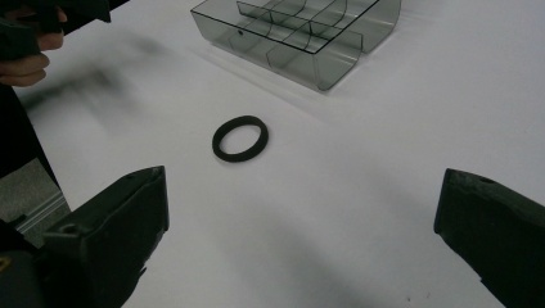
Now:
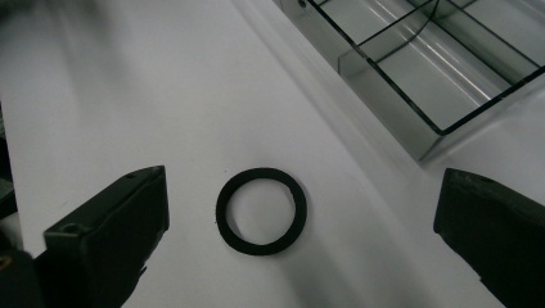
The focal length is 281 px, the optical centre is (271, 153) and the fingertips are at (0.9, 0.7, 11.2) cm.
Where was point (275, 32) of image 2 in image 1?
[231, 63]
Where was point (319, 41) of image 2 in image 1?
[256, 54]
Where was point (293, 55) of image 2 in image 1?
[244, 70]
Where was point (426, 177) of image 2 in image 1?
[329, 99]
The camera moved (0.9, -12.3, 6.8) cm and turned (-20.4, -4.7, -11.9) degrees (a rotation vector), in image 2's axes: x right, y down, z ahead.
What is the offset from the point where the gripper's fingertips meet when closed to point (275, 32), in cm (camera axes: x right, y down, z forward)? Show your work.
In image 1: (231, 63)
Lens distortion: small
With the camera's turn undone = (231, 63) rotated by (20.4, 4.7, 11.9) degrees = (284, -72)
Disparity in y = -72 - 32 = -104 px
Pixels from centre = -72 - 153 = -225 px
Depth = (focal length * move down - pixels from centre * move ahead) / disparity = (281 * (-12.3) - (-225) * 6.8) / (-104) = (-3456.3 - (-1530)) / (-104) = -1926.3 / (-104) = 18.5 cm
Right of the camera = (x - centre x) * depth / focal length = (275 - 271) * 18.5 / 281 = 0.3 cm
Down from the camera = (y - centre y) * depth / focal length = (32 - 153) * 18.5 / 281 = -8.0 cm
Offset = (right, down, depth) - fingertips = (0.3, -8.0, 18.5) - (0.9, 0.7, 11.2) = (-0.6, -8.7, 7.3) cm
Between the fingers? no
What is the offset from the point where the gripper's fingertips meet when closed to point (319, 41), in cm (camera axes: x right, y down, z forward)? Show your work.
In image 1: (256, 54)
Lens distortion: small
With the camera's turn undone = (256, 54) rotated by (20.4, 4.7, 11.9) degrees = (316, -79)
Disparity in y = -79 - 41 = -120 px
Pixels from centre = -79 - 153 = -232 px
Depth = (focal length * move down - pixels from centre * move ahead) / disparity = (281 * (-12.3) - (-232) * 6.8) / (-120) = (-3456.3 - (-1577.6)) / (-120) = -1878.7 / (-120) = 15.7 cm
Right of the camera = (x - centre x) * depth / focal length = (319 - 271) * 15.7 / 281 = 2.7 cm
Down from the camera = (y - centre y) * depth / focal length = (41 - 153) * 15.7 / 281 = -6.3 cm
Offset = (right, down, depth) - fingertips = (2.7, -6.3, 15.7) - (0.9, 0.7, 11.2) = (1.8, -7.0, 4.5) cm
Between the fingers? no
